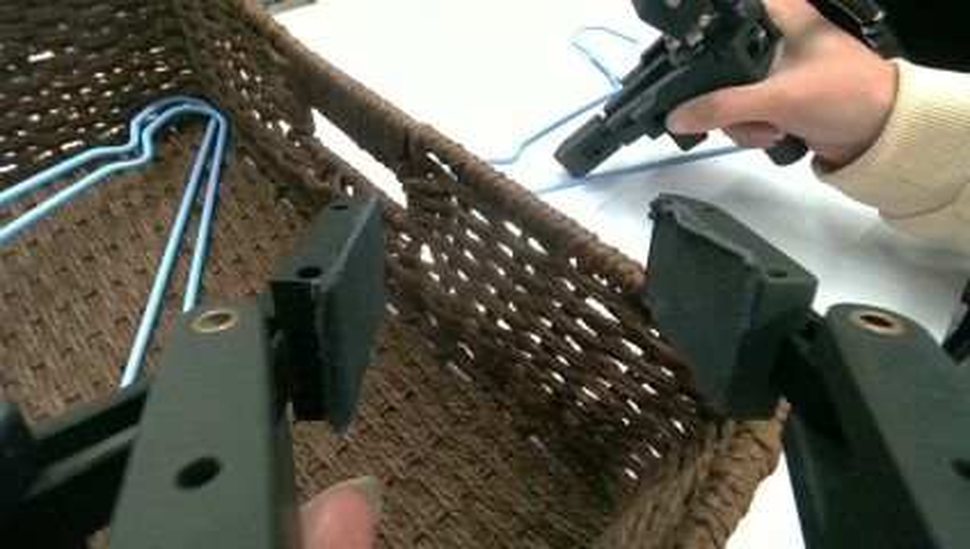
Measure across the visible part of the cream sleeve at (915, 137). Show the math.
Real size: about 8.9 cm
Edge pixels: (885, 221), (940, 71)
Size in pixels = sqrt((940 - 885)^2 + (221 - 71)^2) = 160 px
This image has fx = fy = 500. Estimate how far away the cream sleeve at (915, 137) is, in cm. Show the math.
Distance from the camera = focal length * real size / size in pixels = 500 * 8.9 / 160 = 27.8 cm
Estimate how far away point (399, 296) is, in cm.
26.1
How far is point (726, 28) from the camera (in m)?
0.249
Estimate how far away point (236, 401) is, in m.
0.061
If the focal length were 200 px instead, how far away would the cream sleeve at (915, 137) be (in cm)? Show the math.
Distance from the camera = focal length * real size / size in pixels = 200 * 8.9 / 160 = 11.1 cm
